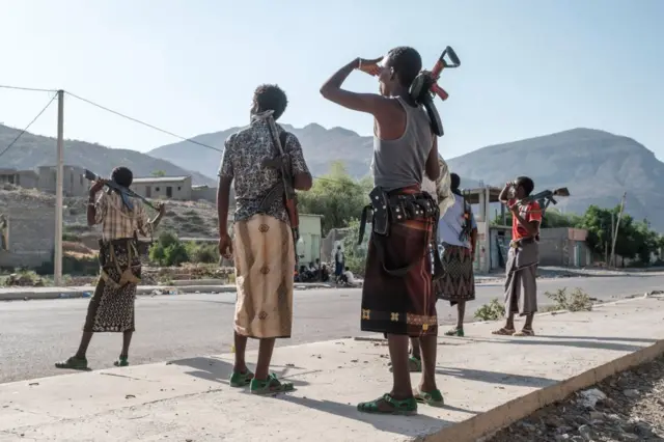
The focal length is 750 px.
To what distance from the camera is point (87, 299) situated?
17297 mm

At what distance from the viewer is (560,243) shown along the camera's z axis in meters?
64.7

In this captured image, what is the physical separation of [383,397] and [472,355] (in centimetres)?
266

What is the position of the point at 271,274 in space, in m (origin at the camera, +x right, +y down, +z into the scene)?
(-0.35, 0.31, 4.36)

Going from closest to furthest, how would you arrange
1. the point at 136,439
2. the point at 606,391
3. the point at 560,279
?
the point at 136,439
the point at 606,391
the point at 560,279

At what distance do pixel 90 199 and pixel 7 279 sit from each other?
19.8 m

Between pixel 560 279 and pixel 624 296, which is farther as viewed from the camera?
pixel 560 279

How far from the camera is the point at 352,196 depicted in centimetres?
6075

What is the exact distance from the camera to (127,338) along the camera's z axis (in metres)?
6.25

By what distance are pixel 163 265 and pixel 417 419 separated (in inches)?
1539

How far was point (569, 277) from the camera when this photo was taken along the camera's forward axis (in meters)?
41.9

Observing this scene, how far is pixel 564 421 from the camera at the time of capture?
15.5ft

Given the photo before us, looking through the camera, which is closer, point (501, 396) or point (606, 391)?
point (501, 396)

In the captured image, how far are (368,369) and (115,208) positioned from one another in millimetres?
2491

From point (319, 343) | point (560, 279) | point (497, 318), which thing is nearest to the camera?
point (319, 343)

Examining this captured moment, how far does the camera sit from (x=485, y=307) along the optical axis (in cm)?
1139

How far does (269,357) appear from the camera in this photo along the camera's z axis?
436 centimetres

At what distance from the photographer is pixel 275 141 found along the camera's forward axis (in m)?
4.46

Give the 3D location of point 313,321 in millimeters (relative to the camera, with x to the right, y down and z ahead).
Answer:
(-282, 1557, 11609)

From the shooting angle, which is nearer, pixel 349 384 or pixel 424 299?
pixel 424 299

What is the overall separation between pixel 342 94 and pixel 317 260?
27.1m

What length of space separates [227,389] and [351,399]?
77 cm

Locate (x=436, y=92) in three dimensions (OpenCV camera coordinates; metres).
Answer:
(0.64, -0.79, 4.61)
